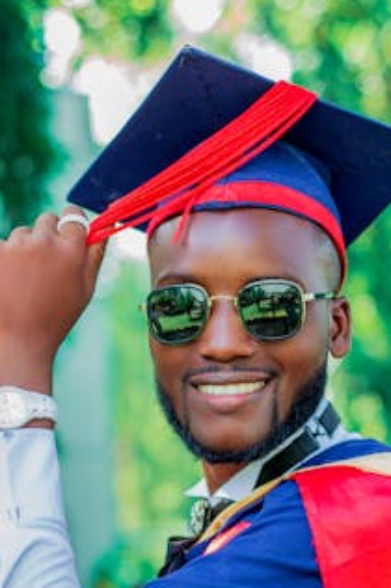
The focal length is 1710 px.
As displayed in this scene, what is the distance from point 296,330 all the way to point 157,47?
25.3 ft

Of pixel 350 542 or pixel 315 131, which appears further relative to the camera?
pixel 315 131

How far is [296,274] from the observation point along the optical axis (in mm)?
2353

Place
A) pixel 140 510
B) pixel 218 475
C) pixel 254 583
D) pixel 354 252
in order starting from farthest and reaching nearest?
1. pixel 140 510
2. pixel 354 252
3. pixel 218 475
4. pixel 254 583

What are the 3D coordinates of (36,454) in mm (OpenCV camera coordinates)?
(-198, 201, 2131)

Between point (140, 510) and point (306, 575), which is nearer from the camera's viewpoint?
point (306, 575)

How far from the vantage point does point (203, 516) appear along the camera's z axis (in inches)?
95.9

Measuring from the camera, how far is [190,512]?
2467mm

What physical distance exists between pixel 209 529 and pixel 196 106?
0.61 metres

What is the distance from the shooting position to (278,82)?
2.43 meters

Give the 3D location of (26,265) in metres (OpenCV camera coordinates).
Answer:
(-0.22, -0.04, 2.29)

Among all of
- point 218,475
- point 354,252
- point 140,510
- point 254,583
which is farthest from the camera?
point 140,510

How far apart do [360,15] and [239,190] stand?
6.90m

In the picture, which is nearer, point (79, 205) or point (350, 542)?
point (350, 542)

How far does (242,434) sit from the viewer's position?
2315 millimetres

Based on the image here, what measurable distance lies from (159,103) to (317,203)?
0.89ft

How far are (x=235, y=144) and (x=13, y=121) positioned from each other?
3.88 m

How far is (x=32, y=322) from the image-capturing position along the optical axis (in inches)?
88.5

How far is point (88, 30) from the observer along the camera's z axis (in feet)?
31.3

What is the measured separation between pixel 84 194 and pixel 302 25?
710 cm

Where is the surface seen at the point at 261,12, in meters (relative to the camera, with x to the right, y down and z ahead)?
(0.38, -1.63, 9.98)

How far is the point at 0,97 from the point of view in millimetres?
6191

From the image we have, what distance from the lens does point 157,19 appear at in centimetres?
922
